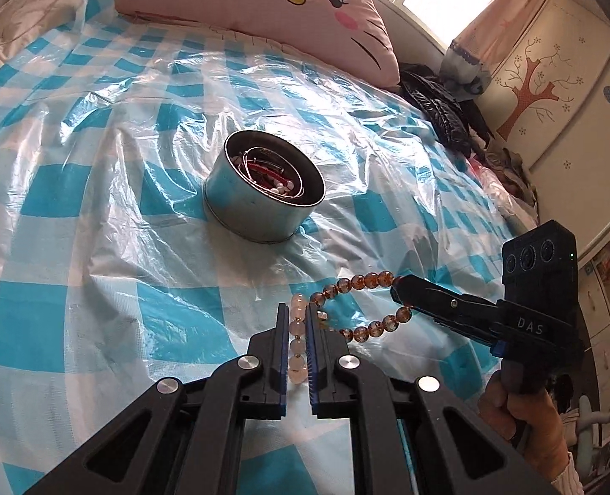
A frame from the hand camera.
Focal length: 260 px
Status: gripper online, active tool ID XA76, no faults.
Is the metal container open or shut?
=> The metal container is open at the top.
Is pixel x=433, y=368 nearer the camera than pixel x=92, y=340 is?
=> No.
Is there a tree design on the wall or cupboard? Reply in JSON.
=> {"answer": "yes"}
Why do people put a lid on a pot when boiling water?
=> A lid traps heat, so the water boils faster.
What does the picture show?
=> Black grippers are holding beaded bracelets above a blue and white checked plastic sheet, with a round metal container of jewellery nearby.
How far back from the lens is the round tin at x=261, y=211?
=> About 19.0 cm.
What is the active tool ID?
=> It's XA76.
